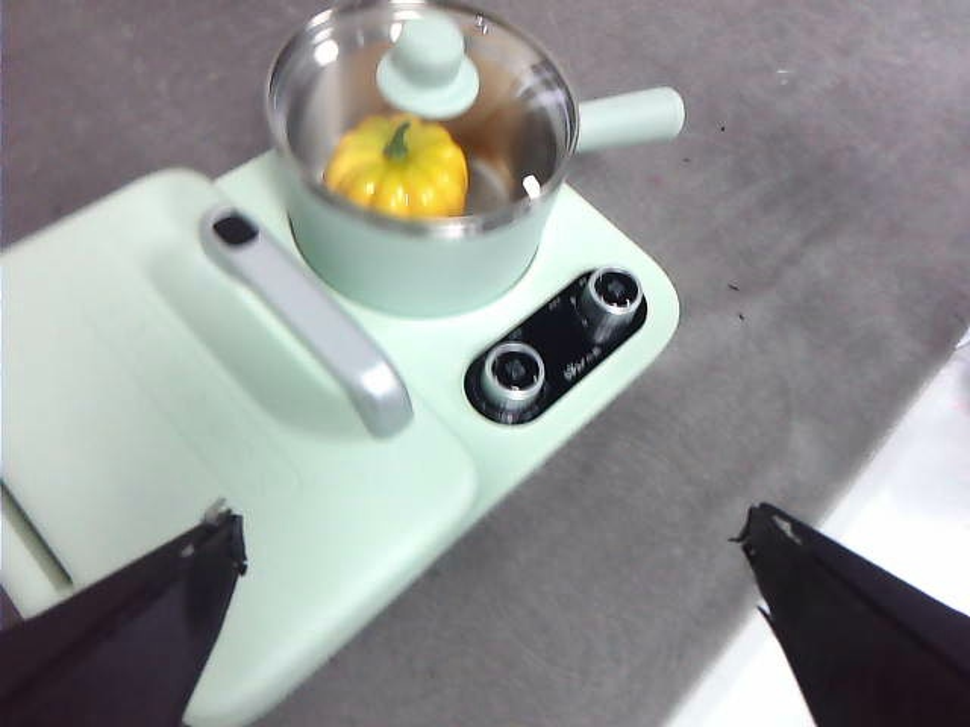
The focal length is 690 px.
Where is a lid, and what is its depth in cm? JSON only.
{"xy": [422, 114], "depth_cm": 32.9}
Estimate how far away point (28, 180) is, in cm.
46.4
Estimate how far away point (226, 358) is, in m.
0.34
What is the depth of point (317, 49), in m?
0.35
